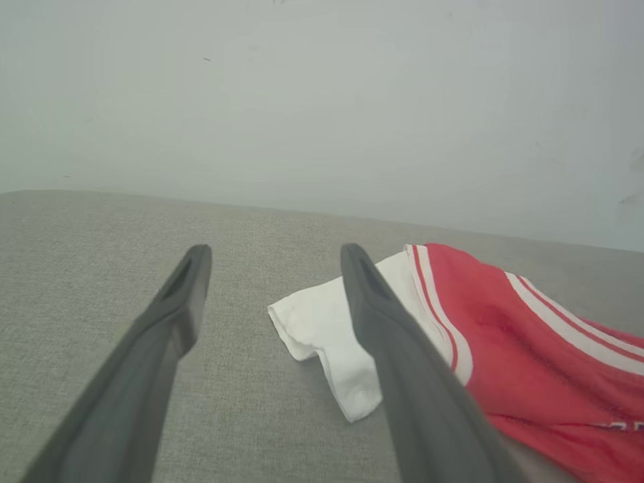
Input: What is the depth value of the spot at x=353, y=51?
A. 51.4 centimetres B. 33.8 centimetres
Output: A
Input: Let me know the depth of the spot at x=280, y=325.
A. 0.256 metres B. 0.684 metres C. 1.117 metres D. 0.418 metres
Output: A
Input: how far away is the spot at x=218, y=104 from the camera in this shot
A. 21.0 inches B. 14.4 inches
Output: A
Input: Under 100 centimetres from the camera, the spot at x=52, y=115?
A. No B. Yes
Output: B
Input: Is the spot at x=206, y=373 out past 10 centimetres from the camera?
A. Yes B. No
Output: A
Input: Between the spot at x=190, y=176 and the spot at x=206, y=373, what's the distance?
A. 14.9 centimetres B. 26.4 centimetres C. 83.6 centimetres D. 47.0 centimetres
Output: D
